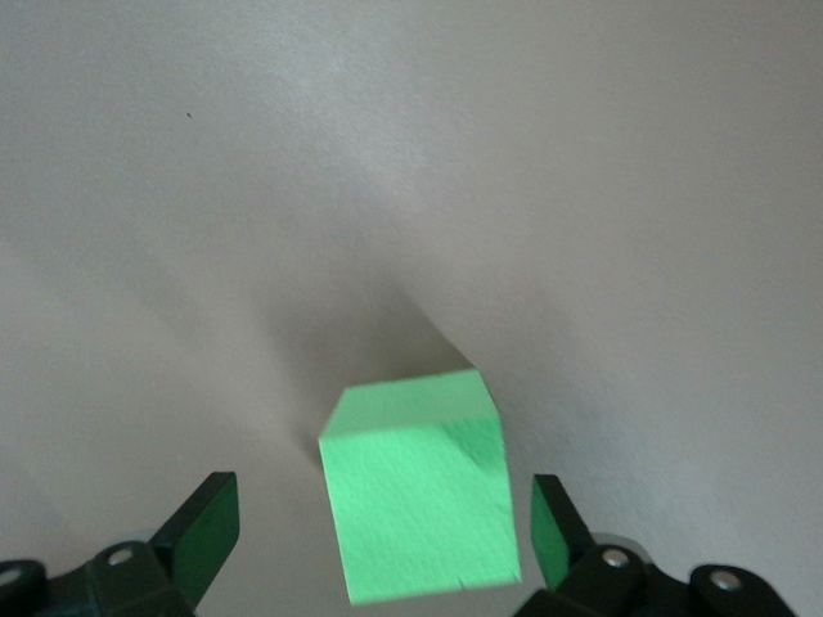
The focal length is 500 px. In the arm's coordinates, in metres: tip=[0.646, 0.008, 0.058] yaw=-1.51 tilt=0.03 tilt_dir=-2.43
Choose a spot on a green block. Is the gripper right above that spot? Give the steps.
Green block: at (413, 453)
Spot straight below the gripper: (384, 500)
Offset right in the picture ≈ 0.010 m
Offset up in the picture ≈ 0.016 m
Picture right, in the arm's axes = (cos(yaw), sin(yaw)) = (cos(-1.51), sin(-1.51)) = (0.061, -0.998)
Picture up, in the arm's axes = (-sin(yaw), cos(yaw)) = (0.998, 0.061)
Move = offset right * picture right + offset up * picture up = 0.010 * (0.061, -0.998) + 0.016 * (0.998, 0.061) = (0.017, -0.009) m
Target = tip + move = (0.646, 0.008) + (0.017, -0.009) = (0.663, -0.001) m
Distance to move = sqrt(0.017^2 + (-0.009)^2) = 0.019 m
Lined up (within 0.02 m)? 0.019 < 0.02, so yes
